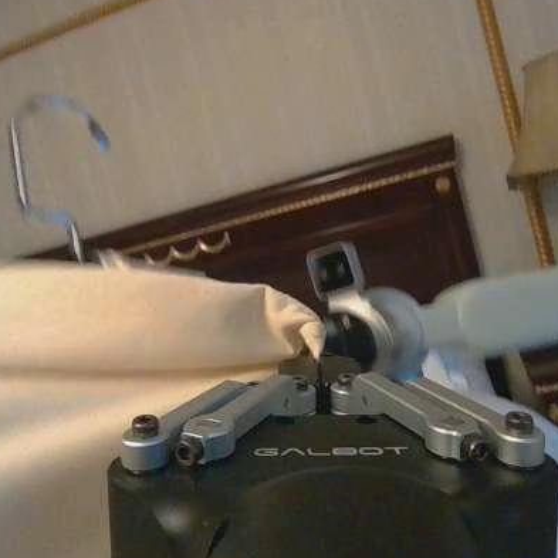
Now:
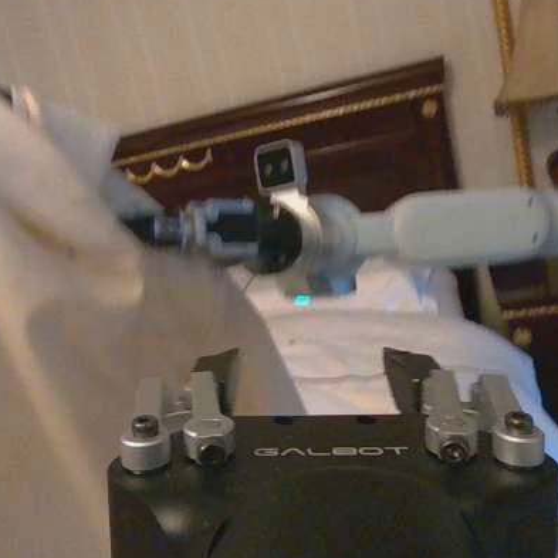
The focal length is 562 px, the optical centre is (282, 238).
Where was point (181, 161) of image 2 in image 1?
[199, 244]
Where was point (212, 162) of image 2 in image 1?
[230, 244]
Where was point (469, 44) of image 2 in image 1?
[476, 123]
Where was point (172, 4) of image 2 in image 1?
[189, 97]
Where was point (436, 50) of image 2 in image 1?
[445, 129]
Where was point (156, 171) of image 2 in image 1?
[175, 254]
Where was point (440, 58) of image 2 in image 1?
[450, 137]
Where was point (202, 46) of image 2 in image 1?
[218, 134]
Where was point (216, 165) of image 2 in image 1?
[234, 246]
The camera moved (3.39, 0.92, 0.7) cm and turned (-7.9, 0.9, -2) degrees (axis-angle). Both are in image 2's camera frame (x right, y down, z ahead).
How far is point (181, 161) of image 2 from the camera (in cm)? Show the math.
Match in image 1: (199, 244)
Lens distortion: small
Corrected for the turn = (199, 244) rotated by (7.9, -0.9, 2) degrees = (190, 163)
Shift in x = 190 − 181 = 9 px, too small to triangulate
Depth ≈ 199.9 cm
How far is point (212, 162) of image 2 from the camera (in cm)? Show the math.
Match in image 1: (230, 244)
Lens distortion: small
Corrected for the turn = (230, 244) rotated by (7.9, -0.9, 2) degrees = (222, 164)
Shift in x = 222 − 212 = 10 px
Pixels from centre = 222 − 282 = -60 px
Depth = (focal length × move right − pixels from centre × move ahead) ÷ shift = (562 × 3.39 − (-60) × 0.7) ÷ 10 = (1905.18 − (-42)) ÷ 10 = 1947.18 ÷ 10 = 194.7 cm
